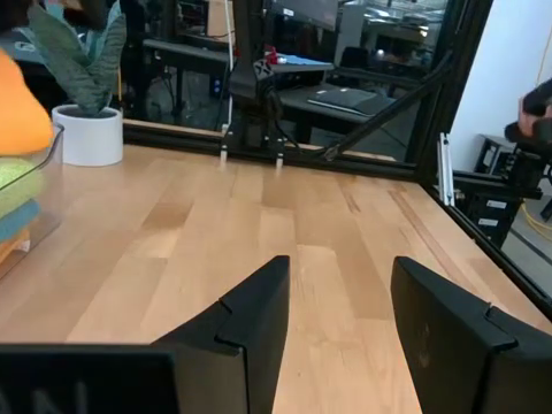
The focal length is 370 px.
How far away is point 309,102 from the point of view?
3.455 ft

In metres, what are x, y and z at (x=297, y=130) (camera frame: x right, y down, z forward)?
(0.063, -0.217, 1.061)

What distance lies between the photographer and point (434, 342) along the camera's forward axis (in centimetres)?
7.4

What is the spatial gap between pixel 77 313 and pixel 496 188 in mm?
790

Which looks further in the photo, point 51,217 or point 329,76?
point 329,76

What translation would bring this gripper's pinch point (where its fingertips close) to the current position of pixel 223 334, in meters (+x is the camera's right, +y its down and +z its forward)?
(-0.029, 0.001, -0.045)

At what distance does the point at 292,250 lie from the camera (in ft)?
1.486

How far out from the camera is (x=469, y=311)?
0.221ft

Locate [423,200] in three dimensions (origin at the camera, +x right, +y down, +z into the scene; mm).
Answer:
(277, -12, 675)

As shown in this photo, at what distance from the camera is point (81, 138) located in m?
0.582

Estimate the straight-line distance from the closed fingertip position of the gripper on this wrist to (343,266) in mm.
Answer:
335

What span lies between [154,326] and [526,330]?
11.91 inches

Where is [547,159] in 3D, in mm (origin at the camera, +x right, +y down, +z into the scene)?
(579, -102, 740)

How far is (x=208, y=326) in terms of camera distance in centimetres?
6.8

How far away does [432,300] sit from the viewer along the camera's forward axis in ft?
0.243

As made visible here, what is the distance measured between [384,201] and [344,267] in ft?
0.818

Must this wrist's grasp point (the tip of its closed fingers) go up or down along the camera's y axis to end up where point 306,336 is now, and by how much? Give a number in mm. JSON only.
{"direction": "down", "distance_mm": 93}

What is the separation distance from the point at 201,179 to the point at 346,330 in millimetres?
367

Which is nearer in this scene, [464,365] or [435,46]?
[464,365]

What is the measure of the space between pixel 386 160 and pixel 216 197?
0.419m

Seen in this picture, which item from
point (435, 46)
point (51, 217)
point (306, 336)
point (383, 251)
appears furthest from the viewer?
point (435, 46)

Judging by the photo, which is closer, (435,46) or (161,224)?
(161,224)

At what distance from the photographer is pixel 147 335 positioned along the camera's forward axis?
305 mm

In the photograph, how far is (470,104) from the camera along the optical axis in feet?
10.598

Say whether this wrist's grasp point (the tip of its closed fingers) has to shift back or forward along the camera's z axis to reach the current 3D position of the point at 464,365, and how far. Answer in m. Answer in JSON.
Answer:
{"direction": "back", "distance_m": 0.045}

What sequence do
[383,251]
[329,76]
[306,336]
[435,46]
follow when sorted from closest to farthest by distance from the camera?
[306,336], [383,251], [435,46], [329,76]

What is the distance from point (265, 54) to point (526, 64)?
10.804ft
